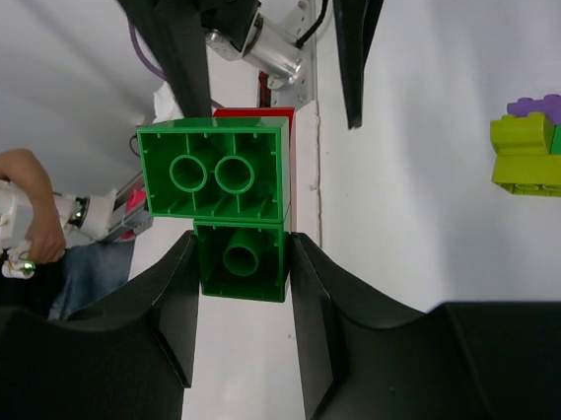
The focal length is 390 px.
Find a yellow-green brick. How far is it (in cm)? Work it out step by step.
Position in the image: (516, 136)
Edges: (523, 117), (523, 154)
Apparent size = 154 − 117 = 37 px
Physical size ≈ 2.3 cm
Distance from the camera = focal length × physical size / apparent size = 390 × 2.3 / 37 = 24.2 cm
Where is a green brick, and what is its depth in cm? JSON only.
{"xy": [211, 169], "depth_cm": 12.7}
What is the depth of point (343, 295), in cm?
8.7
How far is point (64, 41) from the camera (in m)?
1.128
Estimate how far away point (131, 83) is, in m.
1.290
